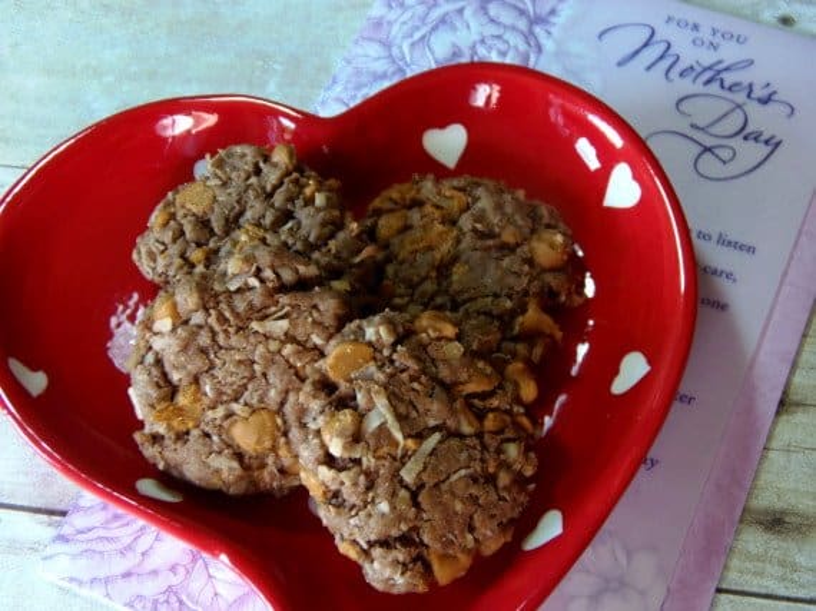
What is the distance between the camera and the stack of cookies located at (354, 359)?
about 30.8 cm

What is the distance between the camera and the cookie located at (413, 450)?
about 30.6 cm

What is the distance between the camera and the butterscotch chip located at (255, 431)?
about 31.5 cm

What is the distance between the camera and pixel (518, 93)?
about 36.9 cm

